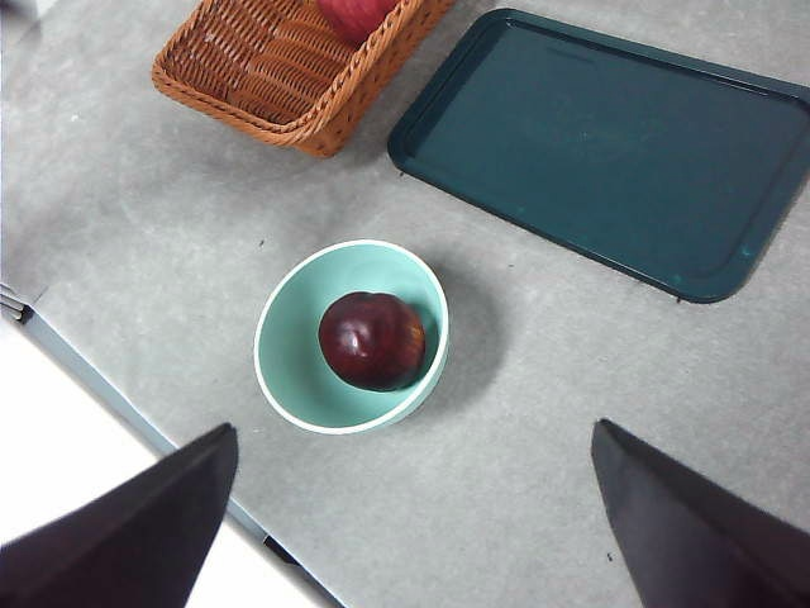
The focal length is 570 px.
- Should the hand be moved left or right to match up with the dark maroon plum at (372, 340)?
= left
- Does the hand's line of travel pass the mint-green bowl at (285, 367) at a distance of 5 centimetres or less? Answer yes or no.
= no
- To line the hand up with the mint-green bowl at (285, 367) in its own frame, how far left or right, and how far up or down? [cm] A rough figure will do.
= 8 left, then 9 down
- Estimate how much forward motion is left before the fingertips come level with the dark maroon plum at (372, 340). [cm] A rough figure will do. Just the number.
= 19
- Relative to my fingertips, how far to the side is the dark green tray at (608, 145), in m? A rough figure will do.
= 0.13 right
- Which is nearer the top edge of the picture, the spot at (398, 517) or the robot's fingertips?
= the robot's fingertips
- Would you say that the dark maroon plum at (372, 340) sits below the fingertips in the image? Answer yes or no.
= no
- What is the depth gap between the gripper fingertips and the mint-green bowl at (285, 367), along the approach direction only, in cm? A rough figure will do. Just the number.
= 21
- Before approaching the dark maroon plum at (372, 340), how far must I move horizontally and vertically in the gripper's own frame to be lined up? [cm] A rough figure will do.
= 2 left, then 6 down
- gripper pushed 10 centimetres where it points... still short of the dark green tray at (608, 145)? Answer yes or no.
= yes
